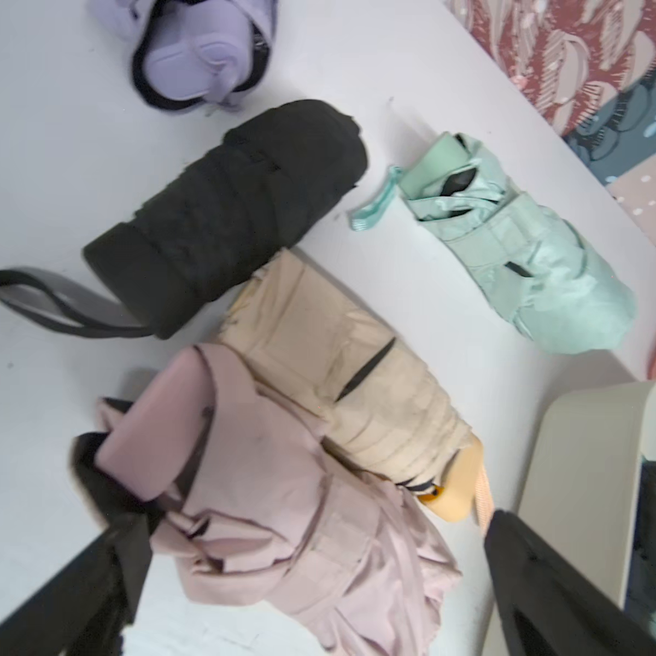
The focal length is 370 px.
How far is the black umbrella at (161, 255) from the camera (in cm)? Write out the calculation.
Actual size ≈ 18.5 cm
Edges: (43, 326), (359, 139)
Size in pixels = √((359 - 43)² + (326 - 139)²) = 367 px
Depth = focal length · actual size / size in pixels = 370 · 18.5 / 367 = 18.7 cm
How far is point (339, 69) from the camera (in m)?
0.281
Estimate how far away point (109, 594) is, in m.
0.079
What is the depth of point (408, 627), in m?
0.159
